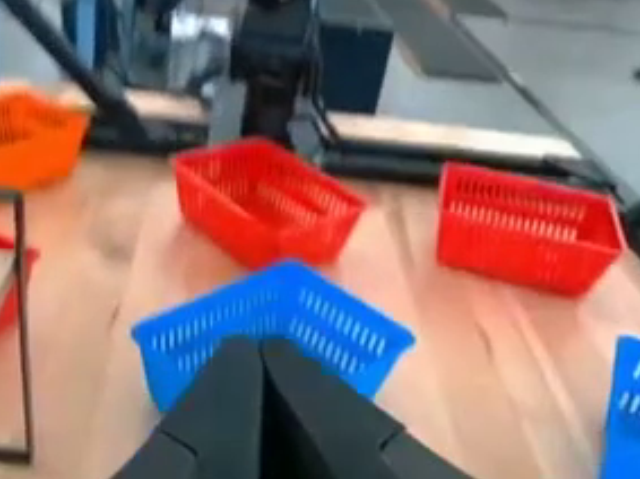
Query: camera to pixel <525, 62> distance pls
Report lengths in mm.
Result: roughly 4115 millimetres
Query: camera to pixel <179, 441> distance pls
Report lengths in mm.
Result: roughly 72 millimetres
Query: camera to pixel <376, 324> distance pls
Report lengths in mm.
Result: roughly 504 millimetres
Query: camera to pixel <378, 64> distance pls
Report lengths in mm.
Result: roughly 2428 millimetres
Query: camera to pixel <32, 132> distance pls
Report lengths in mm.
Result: roughly 729 millimetres
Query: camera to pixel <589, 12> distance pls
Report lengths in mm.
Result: roughly 5182 millimetres
